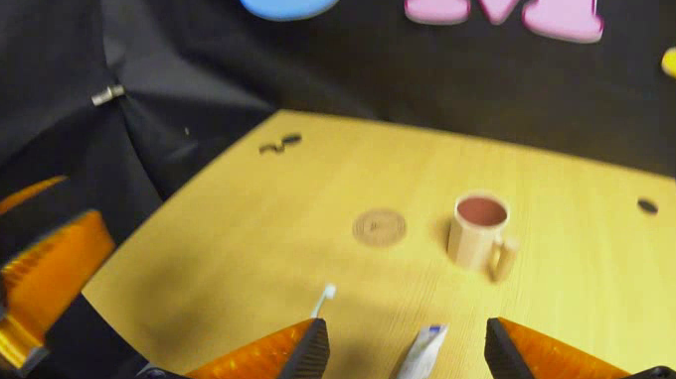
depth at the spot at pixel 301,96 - 31.9 inches.
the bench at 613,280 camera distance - 13.0 inches.
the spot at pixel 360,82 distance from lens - 27.6 inches.
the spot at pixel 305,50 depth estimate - 26.6 inches.
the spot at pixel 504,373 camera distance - 3.8 inches.
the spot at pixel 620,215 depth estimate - 16.9 inches.
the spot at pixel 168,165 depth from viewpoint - 38.0 inches.
